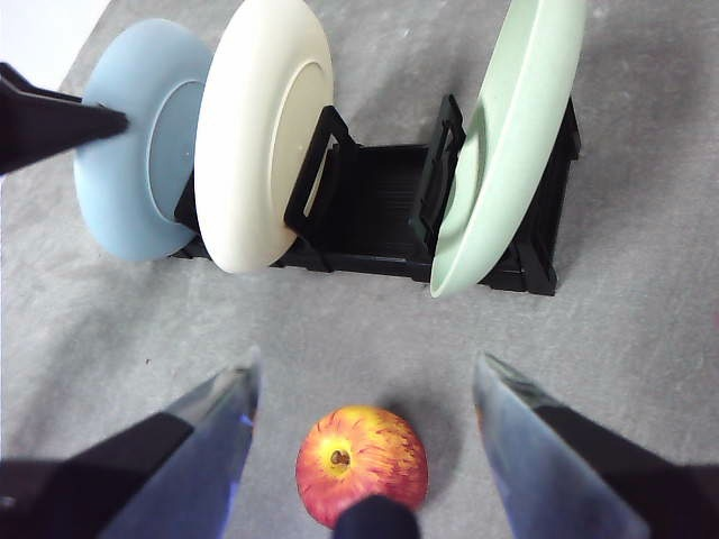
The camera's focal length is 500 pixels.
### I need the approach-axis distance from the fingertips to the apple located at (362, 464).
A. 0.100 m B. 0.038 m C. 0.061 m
A. 0.100 m

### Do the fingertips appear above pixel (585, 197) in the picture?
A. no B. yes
A. no

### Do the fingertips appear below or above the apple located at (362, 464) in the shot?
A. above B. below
A. above

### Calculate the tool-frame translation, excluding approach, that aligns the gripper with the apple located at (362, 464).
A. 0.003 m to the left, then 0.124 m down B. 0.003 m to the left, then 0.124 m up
A. 0.003 m to the left, then 0.124 m down

